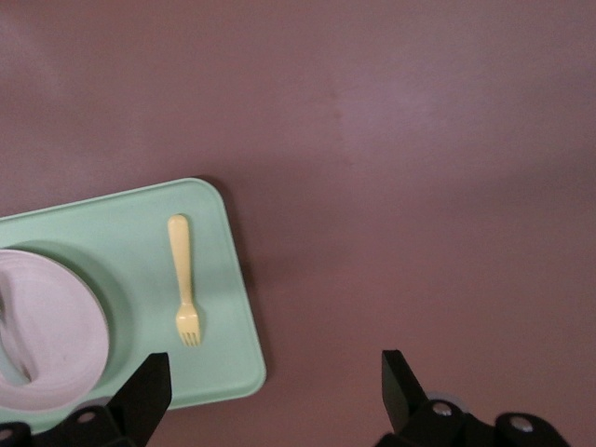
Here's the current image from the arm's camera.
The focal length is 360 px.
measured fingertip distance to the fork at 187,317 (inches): 11.0
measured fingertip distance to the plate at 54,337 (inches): 15.1
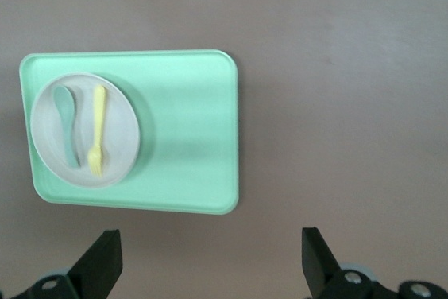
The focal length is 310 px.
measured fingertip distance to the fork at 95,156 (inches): 16.5
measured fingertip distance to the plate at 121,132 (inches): 15.7
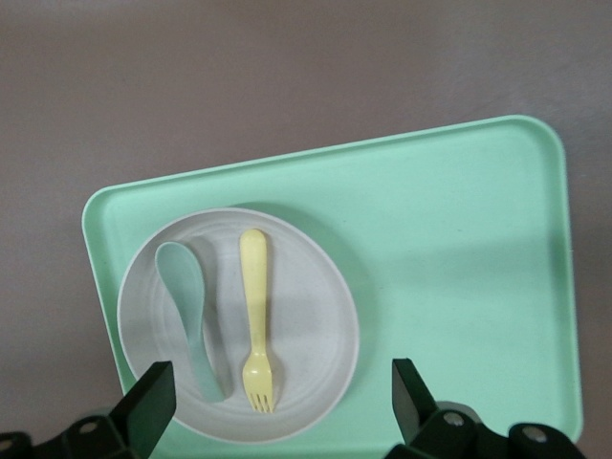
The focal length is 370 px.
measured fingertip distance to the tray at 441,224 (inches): 6.8
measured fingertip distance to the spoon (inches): 6.4
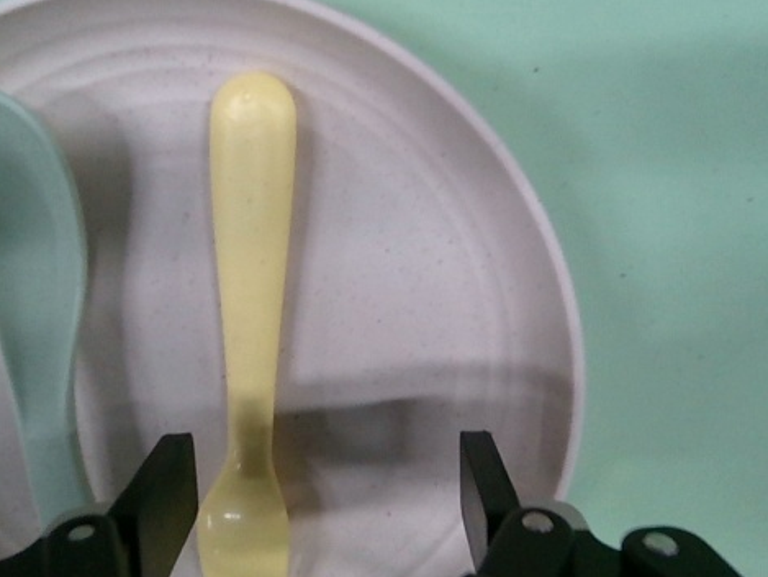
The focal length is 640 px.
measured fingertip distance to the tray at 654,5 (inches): 5.6
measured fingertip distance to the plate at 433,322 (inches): 1.8
